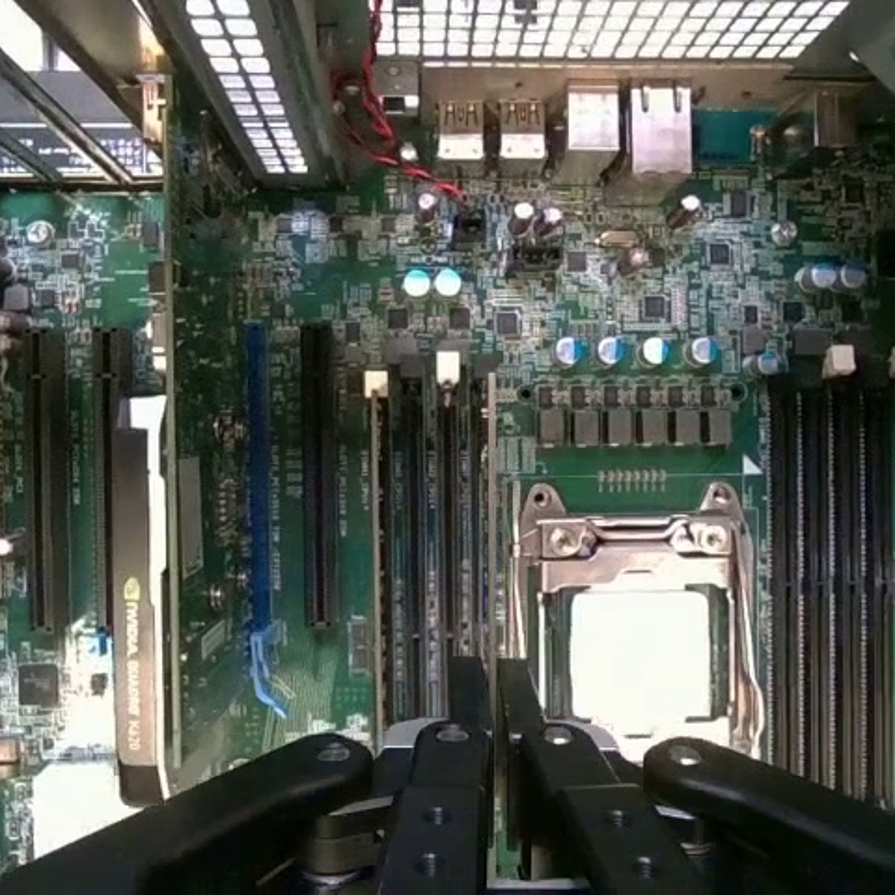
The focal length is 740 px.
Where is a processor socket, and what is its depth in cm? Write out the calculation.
Pixel: (644, 601)
Edges: (536, 625), (754, 614)
Span in pixels = √((754 − 536)² + (625 − 614)²) = 218 px
True span ≈ 6.7 cm
Distance from the camera = focal length × true span ÷ span in pixels = 740 × 6.7 ÷ 218 = 22.7 cm
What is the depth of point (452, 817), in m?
0.084
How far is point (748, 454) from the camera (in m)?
0.228
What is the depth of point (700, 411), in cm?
22.2
